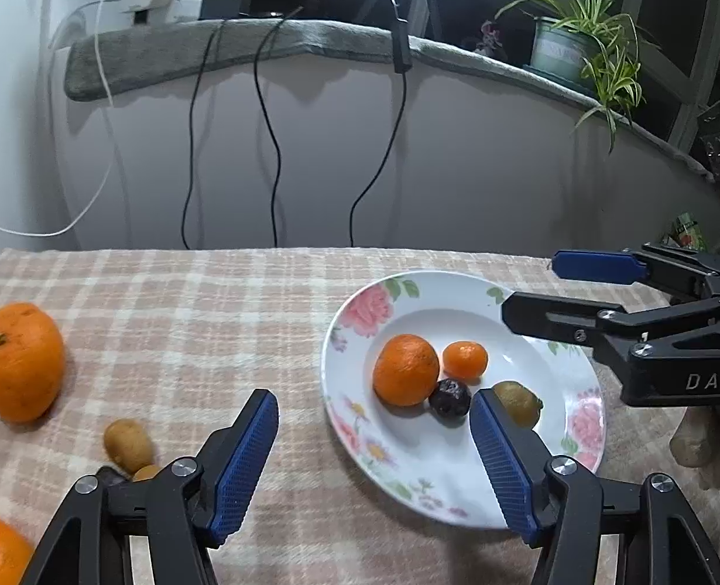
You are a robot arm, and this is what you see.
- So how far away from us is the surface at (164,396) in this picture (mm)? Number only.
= 180
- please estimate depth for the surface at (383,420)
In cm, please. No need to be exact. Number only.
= 18
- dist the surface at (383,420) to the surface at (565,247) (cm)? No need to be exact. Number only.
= 59
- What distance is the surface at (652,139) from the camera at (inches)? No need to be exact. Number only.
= 18
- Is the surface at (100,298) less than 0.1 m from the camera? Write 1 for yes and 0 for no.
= 0
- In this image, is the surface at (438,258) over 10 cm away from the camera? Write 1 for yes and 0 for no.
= 1
